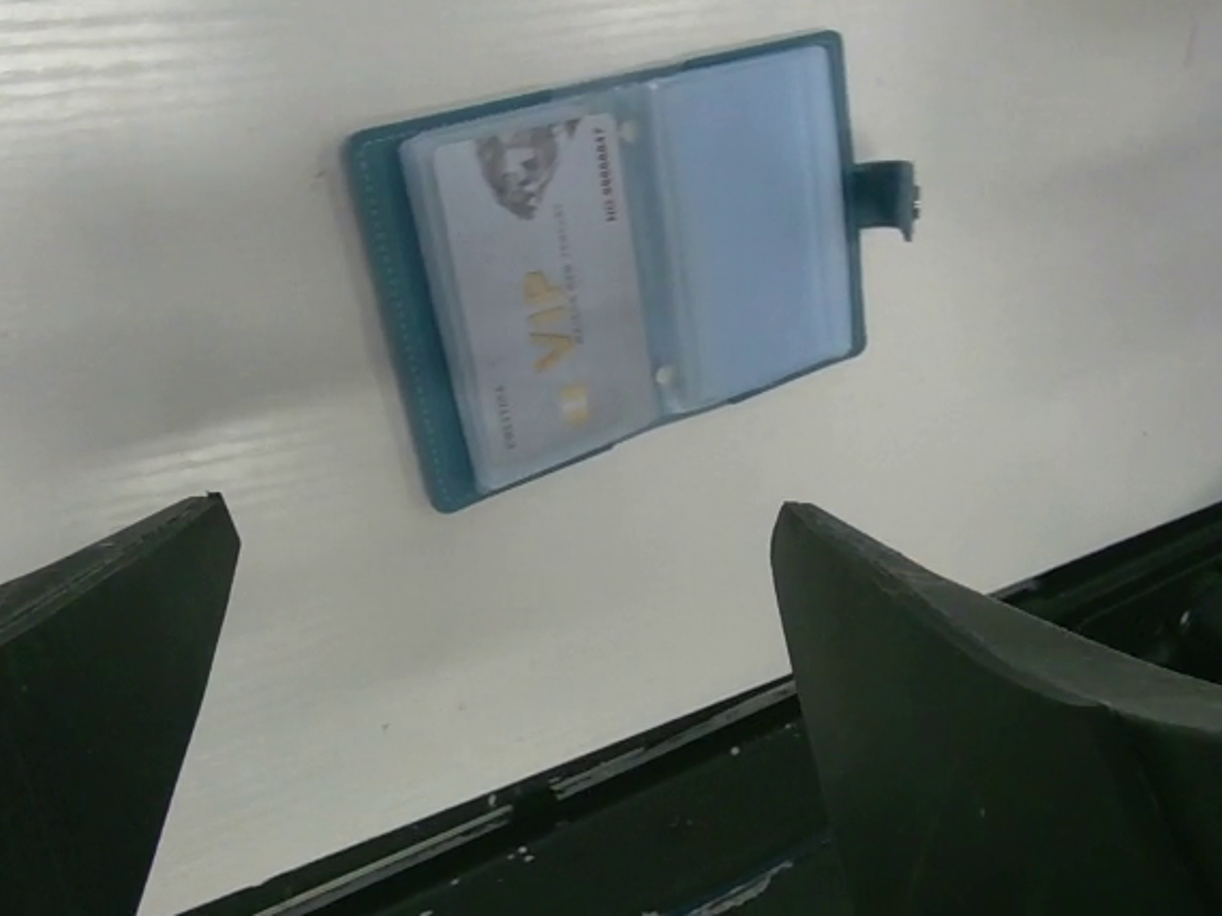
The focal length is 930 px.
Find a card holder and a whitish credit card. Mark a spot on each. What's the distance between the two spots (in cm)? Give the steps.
Card holder: at (613, 221), depth ≈ 25.4 cm
Whitish credit card: at (531, 178), depth ≈ 23.9 cm
Offset across the image ≈ 2.4 cm
Depth offset = 25.4 - 23.9 = 1.5 cm
Straight-line distance = sqrt(offset across the image^2 + depth offset^2) = sqrt(2.4^2 + 1.5^2) = 2.8 cm
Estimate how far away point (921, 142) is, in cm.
30.9
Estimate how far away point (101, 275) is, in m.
0.210
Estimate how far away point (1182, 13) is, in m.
0.351
